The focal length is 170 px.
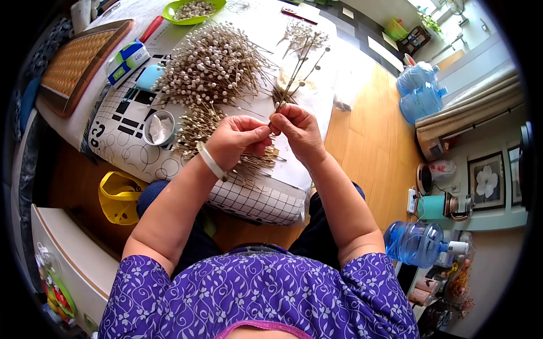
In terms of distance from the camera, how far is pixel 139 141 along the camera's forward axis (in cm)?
33.4

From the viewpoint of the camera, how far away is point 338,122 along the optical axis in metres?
0.93

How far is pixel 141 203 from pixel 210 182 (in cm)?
16.0

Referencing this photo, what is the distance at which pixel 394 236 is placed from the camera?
2.549 ft

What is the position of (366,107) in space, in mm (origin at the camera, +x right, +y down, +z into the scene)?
(670, -406, 992)

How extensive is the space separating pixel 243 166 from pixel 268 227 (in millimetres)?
468

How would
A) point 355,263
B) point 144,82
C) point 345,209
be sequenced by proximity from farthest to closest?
point 144,82 → point 345,209 → point 355,263

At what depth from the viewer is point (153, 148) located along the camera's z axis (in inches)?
13.35

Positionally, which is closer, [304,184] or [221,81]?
[221,81]

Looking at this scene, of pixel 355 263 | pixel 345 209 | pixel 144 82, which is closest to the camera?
pixel 355 263

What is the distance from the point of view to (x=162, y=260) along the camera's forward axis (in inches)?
8.32

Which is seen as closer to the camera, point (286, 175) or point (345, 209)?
point (345, 209)

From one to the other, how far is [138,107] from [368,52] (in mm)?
1834

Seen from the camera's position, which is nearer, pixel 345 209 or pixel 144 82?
pixel 345 209

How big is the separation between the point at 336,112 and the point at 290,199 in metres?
0.76

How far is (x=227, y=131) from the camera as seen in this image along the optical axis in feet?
0.83

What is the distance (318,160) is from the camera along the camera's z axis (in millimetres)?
281

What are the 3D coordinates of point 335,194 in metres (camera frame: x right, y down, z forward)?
(0.118, 0.049, 0.286)

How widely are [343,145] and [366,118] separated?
30.6cm

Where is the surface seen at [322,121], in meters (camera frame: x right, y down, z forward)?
(0.148, -0.125, 0.444)

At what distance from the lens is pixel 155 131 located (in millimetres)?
328

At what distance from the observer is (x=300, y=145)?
0.28m

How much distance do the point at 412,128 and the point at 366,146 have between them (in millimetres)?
652
